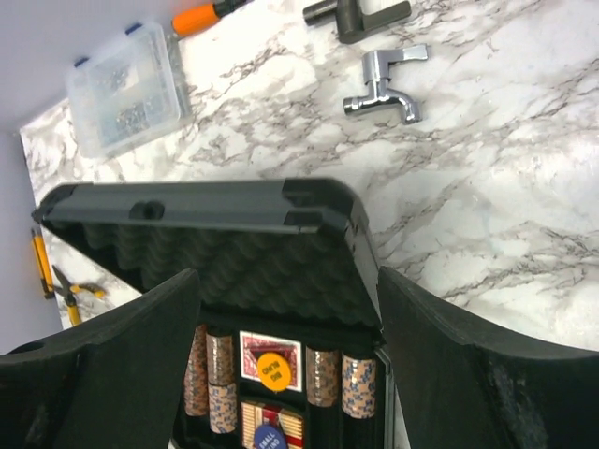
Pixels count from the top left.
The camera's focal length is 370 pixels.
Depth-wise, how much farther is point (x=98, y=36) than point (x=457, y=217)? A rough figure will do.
12 cm
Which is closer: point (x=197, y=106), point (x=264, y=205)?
point (x=264, y=205)
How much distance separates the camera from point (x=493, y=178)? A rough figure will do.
37 cm
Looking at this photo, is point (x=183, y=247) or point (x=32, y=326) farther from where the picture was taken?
point (x=32, y=326)
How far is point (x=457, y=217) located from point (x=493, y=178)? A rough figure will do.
5 cm
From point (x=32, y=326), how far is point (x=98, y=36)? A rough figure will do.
56 cm
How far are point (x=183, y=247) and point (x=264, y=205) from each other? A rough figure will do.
14 cm
